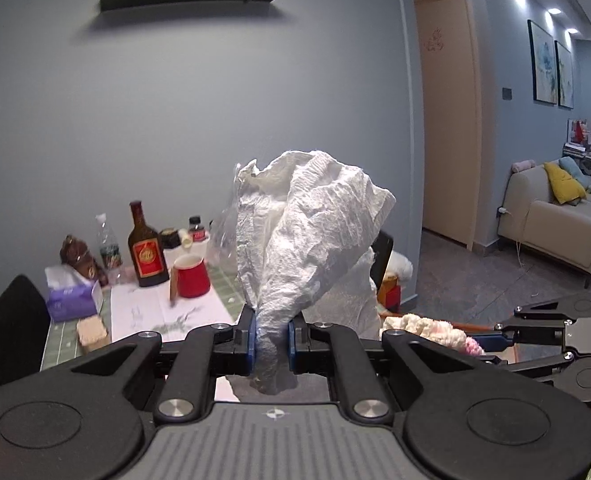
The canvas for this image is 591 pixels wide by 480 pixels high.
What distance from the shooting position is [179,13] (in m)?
0.840

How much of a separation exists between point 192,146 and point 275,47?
0.466m

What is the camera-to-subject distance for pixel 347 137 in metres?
1.311

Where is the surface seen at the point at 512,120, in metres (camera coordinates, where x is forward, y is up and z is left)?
(2.126, 0.933, -1.759)

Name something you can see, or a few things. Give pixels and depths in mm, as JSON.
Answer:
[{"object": "crumpled white cloth", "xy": [309, 242], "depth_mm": 135}]

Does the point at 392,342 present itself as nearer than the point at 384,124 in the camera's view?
Yes

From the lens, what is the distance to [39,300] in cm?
74.4

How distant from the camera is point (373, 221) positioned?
0.151m

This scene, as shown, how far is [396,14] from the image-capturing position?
1248mm

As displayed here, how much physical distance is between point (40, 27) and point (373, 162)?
1.404 m

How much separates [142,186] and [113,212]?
0.127 meters

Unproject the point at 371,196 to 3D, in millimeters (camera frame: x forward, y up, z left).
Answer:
(152, 20, -36)

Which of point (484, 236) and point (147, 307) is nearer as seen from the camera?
point (147, 307)

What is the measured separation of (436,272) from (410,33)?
5.335 feet

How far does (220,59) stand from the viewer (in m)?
0.963

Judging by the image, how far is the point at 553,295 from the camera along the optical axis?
5.803ft

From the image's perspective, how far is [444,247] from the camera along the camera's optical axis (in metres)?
2.629

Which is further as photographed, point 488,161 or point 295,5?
point 488,161
